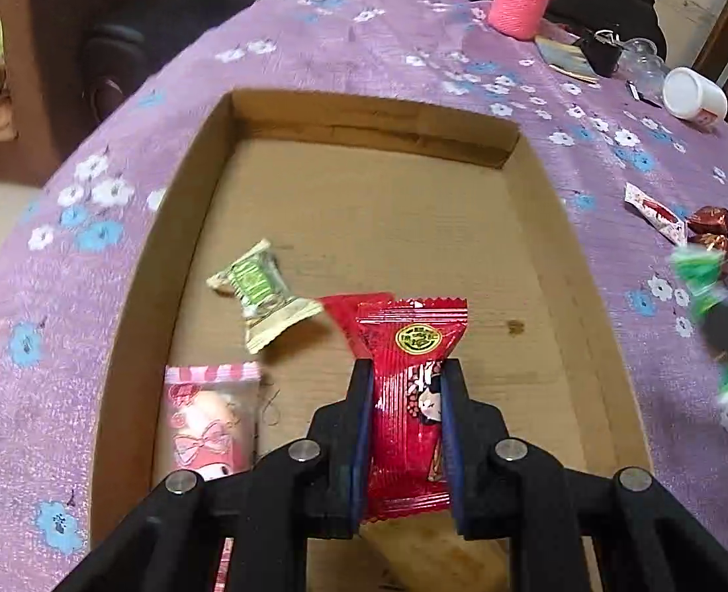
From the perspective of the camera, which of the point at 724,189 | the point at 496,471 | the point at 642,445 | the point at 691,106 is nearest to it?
the point at 496,471

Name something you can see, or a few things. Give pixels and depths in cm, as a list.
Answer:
- pink bow-printed packet (212, 422): 13.8 cm
- shallow cardboard box (548, 191): 22.5 cm
- green-and-cream wrapped candy (259, 298): 16.8 cm
- glossy red snack packet (410, 402): 11.1 cm

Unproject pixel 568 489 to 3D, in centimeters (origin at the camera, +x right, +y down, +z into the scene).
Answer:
(3.8, 3.8, 6.4)

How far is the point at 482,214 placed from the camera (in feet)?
0.816

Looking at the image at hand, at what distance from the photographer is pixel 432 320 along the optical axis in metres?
0.124

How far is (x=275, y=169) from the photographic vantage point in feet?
0.796

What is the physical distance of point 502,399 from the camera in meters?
0.179

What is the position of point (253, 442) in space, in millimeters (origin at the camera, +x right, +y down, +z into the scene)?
(-44, 58, 149)

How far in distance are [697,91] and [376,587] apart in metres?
0.700

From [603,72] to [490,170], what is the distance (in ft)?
1.375

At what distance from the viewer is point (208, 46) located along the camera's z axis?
31.9cm

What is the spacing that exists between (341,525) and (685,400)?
240 mm

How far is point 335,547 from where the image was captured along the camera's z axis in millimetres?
135

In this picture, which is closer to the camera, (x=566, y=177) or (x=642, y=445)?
(x=642, y=445)

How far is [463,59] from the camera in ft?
1.282

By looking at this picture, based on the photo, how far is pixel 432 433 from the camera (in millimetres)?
105

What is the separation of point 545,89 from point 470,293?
329 millimetres

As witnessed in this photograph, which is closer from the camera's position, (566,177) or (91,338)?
(91,338)
